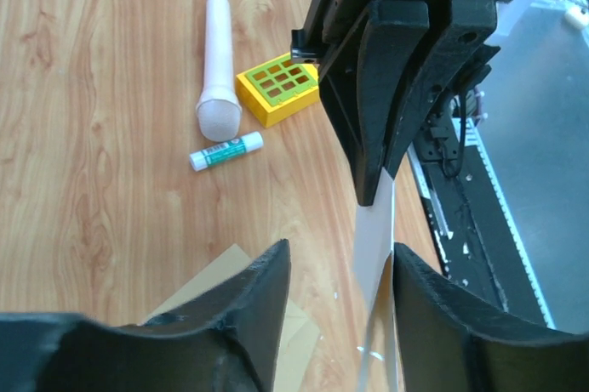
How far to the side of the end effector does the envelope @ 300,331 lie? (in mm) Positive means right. -42
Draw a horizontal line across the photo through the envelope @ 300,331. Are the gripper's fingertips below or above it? above
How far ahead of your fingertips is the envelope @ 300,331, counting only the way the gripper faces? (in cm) 5.6
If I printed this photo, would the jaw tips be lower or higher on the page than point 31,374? higher
